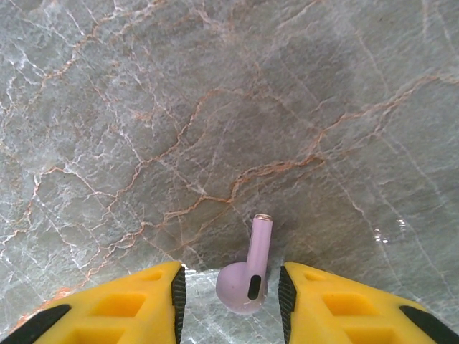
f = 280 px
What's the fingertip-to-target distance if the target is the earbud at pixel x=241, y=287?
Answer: 0.006 meters
